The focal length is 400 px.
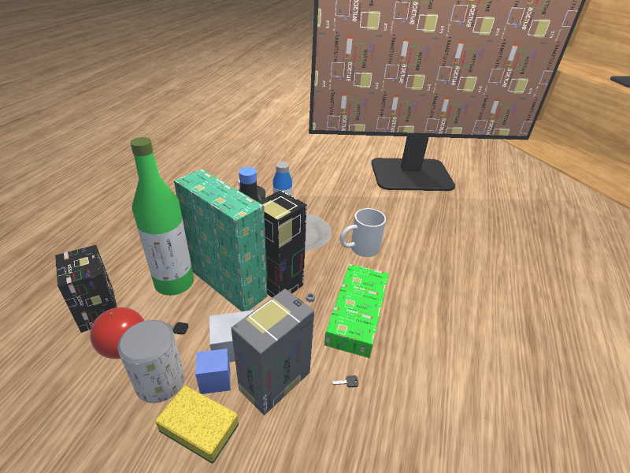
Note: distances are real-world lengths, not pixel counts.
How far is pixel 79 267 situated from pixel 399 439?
566mm

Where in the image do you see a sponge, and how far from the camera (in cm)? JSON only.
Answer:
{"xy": [198, 423], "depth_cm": 55.4}

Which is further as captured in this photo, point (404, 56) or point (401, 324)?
point (404, 56)

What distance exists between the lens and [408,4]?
0.896 metres

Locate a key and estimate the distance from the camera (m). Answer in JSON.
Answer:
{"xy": [179, 328], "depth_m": 0.710}

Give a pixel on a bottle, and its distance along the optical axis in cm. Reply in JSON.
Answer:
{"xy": [160, 225], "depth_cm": 67.0}

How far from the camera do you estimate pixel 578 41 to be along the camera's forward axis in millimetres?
1362

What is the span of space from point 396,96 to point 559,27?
395mm

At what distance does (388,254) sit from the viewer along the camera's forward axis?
89.9 centimetres

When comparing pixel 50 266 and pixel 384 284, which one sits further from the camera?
pixel 50 266

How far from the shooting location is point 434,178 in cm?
115.0

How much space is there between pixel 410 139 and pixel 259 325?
2.536ft

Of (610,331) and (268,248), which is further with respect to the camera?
(610,331)

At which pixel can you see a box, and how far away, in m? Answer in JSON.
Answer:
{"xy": [84, 285], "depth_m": 0.646}

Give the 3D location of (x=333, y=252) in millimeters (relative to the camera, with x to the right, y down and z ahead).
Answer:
(41, 36, 894)

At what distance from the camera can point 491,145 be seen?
136.3 centimetres

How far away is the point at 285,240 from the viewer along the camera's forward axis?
0.686 meters

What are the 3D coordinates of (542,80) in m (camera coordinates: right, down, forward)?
(0.575, -0.394, 1.015)

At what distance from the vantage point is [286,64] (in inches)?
77.13

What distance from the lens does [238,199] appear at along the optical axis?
2.146 feet

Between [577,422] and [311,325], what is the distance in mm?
437
